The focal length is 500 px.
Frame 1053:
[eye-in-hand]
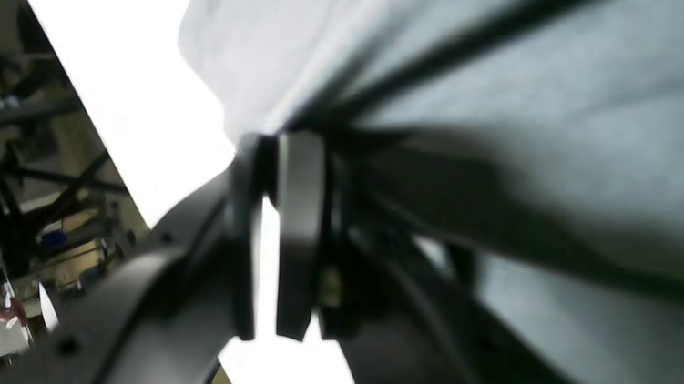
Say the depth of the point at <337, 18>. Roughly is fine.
18 centimetres
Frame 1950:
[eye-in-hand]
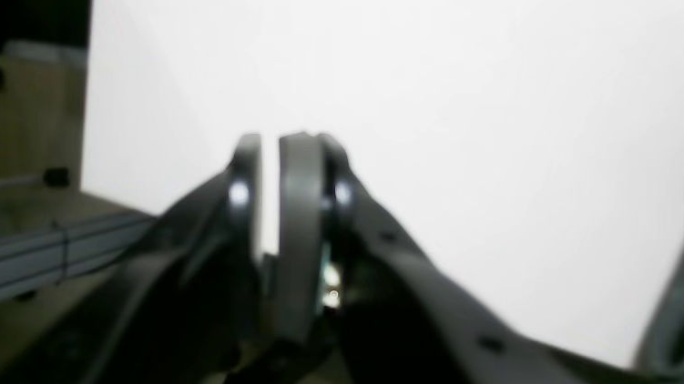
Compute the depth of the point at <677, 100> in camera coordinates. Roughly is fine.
15 centimetres
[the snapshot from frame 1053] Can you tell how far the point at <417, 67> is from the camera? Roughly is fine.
16 centimetres
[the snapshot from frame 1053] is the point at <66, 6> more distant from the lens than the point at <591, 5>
Yep
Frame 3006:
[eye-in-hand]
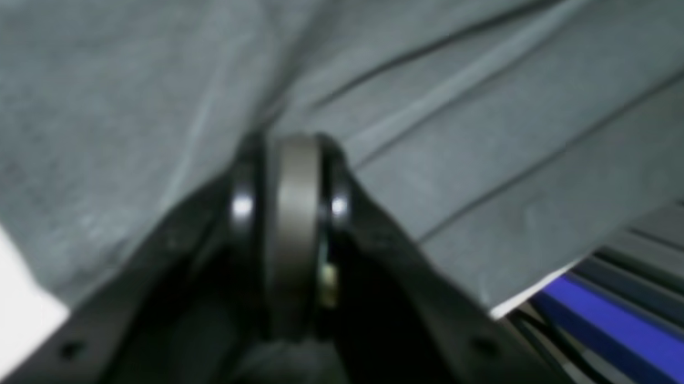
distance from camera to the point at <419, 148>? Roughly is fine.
15 centimetres
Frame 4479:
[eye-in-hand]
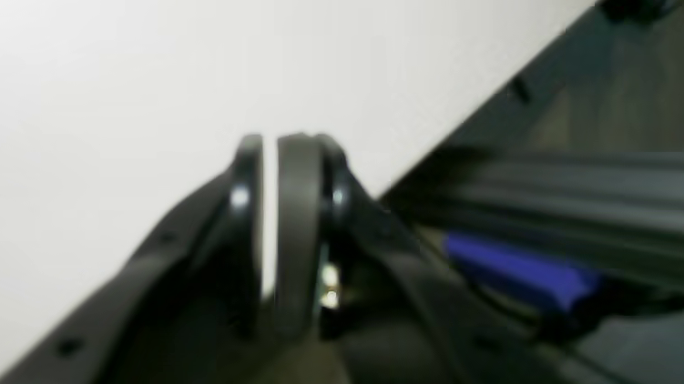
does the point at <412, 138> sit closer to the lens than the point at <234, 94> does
Nope
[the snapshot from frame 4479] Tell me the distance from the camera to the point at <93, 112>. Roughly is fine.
18 centimetres
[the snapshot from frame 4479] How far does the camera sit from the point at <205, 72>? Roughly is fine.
20 centimetres
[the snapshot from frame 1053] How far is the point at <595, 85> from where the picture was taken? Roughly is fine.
12 centimetres
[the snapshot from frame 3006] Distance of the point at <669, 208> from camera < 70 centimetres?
Yep
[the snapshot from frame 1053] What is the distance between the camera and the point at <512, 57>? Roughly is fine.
13 centimetres
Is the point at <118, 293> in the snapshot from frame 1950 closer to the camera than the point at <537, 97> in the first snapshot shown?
Yep
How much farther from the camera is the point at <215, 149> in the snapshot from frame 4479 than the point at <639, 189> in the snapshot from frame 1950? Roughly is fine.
5 centimetres
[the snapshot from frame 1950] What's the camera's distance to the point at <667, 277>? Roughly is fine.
15 centimetres
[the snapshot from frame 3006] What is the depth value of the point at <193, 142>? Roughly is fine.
12 centimetres
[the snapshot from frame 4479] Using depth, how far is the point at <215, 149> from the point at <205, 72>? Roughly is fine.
3 centimetres
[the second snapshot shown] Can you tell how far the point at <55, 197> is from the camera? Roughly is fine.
155 centimetres
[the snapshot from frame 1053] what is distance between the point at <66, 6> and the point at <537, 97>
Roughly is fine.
46 centimetres
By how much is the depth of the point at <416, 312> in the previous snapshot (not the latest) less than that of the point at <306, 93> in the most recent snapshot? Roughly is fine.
15 centimetres
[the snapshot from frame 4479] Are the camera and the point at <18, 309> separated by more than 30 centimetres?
Nope
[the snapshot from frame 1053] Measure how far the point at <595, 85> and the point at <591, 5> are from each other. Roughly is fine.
2 centimetres
